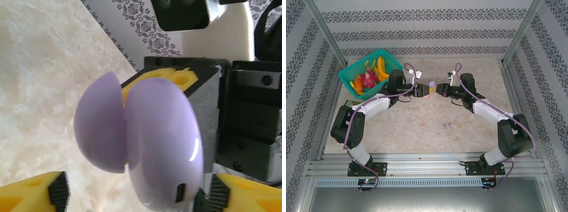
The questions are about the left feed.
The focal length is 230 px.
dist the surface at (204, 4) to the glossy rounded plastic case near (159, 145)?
Close to 9.9 cm.
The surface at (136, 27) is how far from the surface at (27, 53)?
That's roughly 36.4 cm.
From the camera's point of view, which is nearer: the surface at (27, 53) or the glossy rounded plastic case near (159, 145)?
The glossy rounded plastic case near (159, 145) is in front.
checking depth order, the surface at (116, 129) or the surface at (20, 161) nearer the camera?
That's the surface at (116, 129).
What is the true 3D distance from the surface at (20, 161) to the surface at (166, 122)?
My estimate is 26.8 cm.
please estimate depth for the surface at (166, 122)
Estimated at 6.7 cm.
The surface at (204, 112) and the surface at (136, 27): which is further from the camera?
The surface at (136, 27) is farther.
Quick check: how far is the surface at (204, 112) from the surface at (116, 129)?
My estimate is 5.6 cm.
